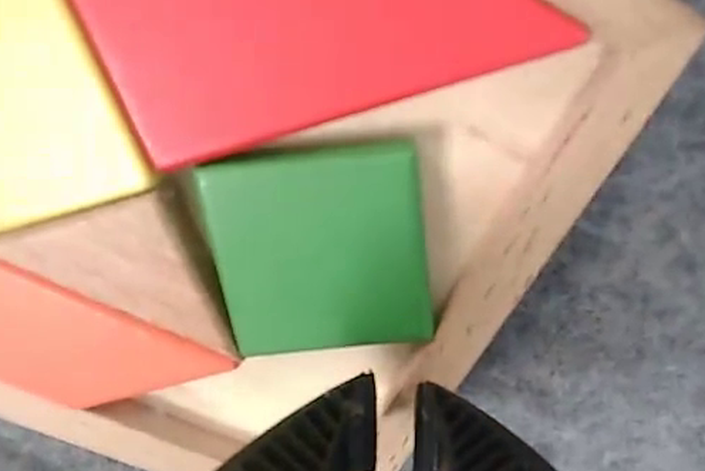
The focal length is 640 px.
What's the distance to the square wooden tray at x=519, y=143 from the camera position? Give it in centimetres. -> About 10.6 centimetres
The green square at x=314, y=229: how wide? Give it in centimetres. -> About 3.6 centimetres
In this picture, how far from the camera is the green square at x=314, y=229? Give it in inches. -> About 4.3 inches
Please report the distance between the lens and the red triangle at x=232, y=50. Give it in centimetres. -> About 9.5 centimetres
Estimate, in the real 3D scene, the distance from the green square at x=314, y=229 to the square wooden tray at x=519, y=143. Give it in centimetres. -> About 3.7 centimetres
